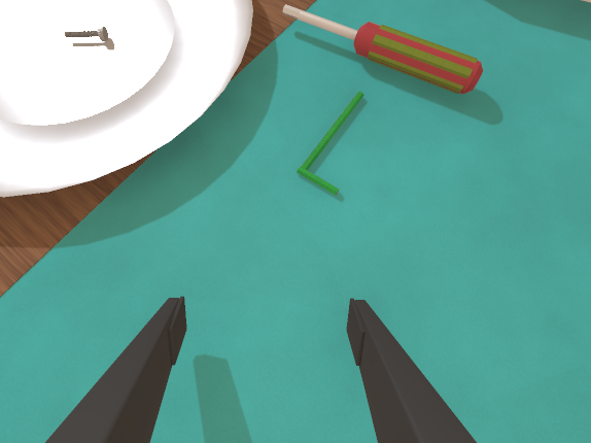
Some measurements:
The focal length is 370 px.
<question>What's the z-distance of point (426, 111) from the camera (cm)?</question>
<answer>18.9cm</answer>
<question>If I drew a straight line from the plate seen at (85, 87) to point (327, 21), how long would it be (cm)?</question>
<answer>13.1cm</answer>
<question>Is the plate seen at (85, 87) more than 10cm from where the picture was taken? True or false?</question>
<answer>True</answer>
